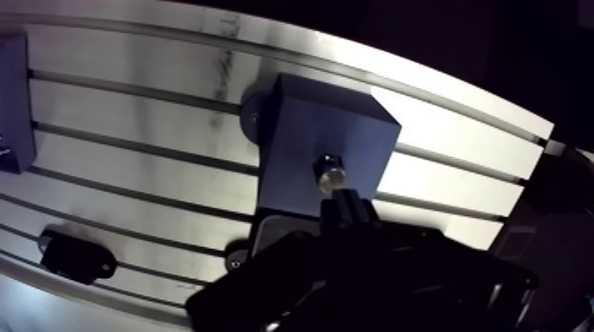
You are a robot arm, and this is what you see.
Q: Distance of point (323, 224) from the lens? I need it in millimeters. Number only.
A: 150
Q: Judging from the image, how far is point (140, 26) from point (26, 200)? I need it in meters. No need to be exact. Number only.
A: 0.23
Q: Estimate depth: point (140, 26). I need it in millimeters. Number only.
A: 230
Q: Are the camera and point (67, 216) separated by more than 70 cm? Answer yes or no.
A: No
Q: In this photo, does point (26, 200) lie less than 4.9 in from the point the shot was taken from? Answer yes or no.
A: No
